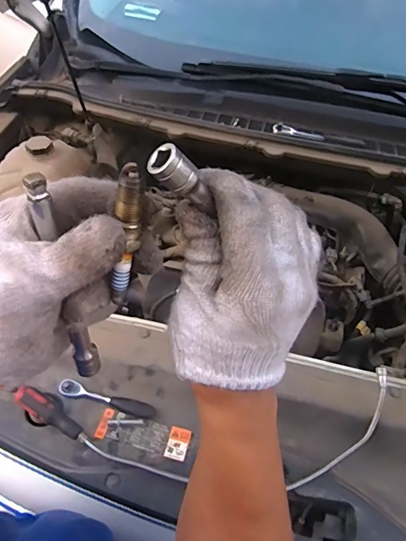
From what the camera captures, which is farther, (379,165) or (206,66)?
(206,66)

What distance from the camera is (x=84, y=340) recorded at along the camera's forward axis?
291 mm

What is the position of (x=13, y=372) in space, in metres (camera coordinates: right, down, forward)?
(-0.107, 0.057, 0.244)

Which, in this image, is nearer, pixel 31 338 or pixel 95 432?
pixel 31 338

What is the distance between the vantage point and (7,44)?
211.4 cm

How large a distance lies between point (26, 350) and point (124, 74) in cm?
101.3

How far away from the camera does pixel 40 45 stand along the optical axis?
45.77 inches

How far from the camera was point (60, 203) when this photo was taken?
23.4 cm

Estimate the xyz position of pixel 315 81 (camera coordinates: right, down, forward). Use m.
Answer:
(0.259, -0.436, 1.002)

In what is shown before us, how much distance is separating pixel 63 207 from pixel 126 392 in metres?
0.456

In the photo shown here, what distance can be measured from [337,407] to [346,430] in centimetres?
3.1

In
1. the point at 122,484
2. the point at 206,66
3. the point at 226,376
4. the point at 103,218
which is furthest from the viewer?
the point at 206,66

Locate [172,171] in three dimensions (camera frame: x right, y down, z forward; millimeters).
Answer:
(-15, -48, 210)

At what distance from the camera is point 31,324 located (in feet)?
0.735

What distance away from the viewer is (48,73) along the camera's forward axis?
3.819 feet

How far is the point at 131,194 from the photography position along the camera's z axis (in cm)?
21.8

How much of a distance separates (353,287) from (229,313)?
776 millimetres

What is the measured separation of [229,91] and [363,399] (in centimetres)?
72.6

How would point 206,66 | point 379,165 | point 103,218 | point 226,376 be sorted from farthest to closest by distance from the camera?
point 206,66
point 379,165
point 226,376
point 103,218

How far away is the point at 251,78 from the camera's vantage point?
3.340ft

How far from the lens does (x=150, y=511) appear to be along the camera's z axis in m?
0.553

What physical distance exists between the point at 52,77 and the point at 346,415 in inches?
43.04

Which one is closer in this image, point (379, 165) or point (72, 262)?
point (72, 262)
